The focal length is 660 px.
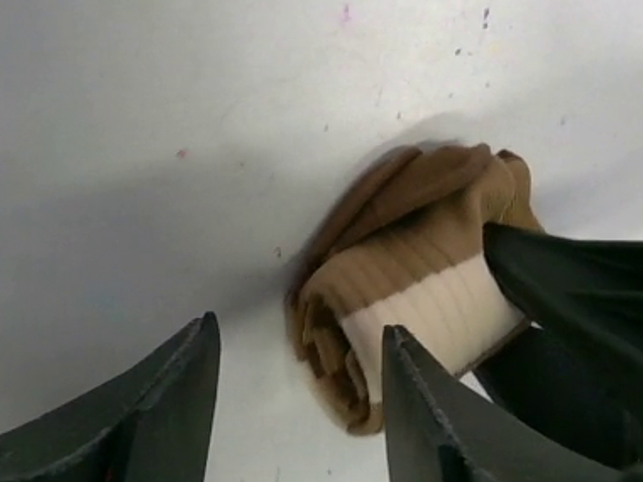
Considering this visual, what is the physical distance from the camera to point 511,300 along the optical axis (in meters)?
0.187

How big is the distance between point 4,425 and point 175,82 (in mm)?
84

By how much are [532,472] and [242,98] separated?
11.4 cm

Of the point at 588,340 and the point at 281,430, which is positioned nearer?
the point at 588,340

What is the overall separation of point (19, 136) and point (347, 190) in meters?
0.094

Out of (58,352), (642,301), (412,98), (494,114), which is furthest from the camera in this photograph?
(494,114)

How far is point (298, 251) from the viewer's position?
7.40 inches

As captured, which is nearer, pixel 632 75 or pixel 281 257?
pixel 281 257

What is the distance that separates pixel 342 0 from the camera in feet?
0.559

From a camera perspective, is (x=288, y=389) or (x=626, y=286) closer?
(x=626, y=286)

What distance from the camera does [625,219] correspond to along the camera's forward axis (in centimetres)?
34.9

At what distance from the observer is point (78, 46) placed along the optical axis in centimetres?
12.9

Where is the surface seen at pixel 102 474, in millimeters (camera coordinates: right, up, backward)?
(-25, -27, -74)

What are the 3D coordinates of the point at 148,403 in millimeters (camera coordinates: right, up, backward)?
(-25, -23, -94)

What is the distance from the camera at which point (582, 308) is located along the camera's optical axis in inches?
6.81

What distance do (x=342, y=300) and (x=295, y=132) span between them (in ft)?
0.148

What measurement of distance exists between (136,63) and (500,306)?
116 mm

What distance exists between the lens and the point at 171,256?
0.522ft

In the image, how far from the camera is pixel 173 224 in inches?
6.17

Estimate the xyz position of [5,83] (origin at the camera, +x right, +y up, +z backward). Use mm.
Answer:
(-58, 29, -122)

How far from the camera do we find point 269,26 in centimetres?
15.8

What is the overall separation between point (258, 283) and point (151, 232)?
0.038 meters

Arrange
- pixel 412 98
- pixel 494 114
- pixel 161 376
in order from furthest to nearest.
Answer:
pixel 494 114, pixel 412 98, pixel 161 376
